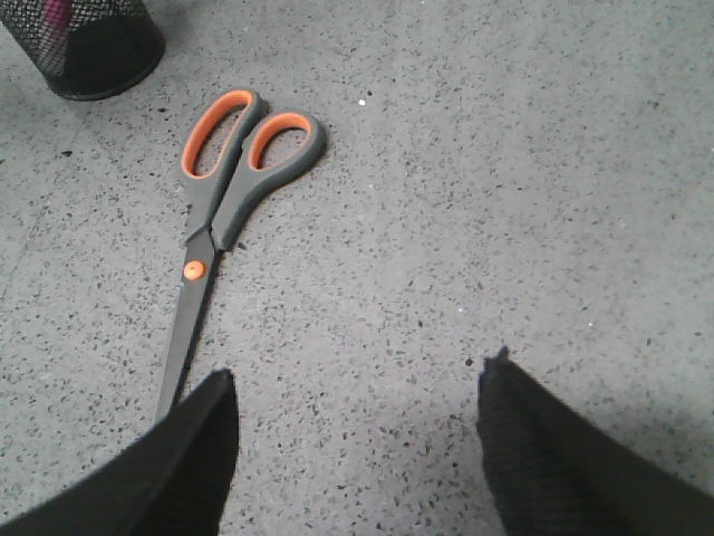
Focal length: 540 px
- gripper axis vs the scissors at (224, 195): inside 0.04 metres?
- No.
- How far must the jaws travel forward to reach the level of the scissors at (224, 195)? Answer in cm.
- About 18.5 centimetres, forward only.
